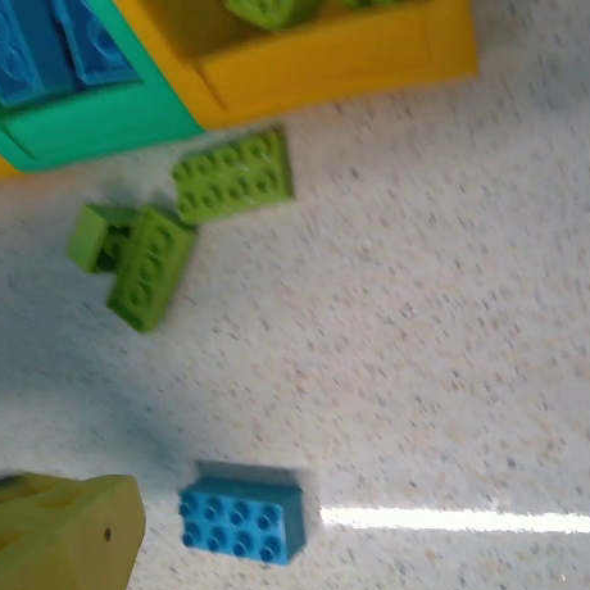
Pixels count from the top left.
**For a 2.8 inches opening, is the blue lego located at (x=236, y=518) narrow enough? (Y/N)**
Y

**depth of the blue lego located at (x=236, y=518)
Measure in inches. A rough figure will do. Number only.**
10

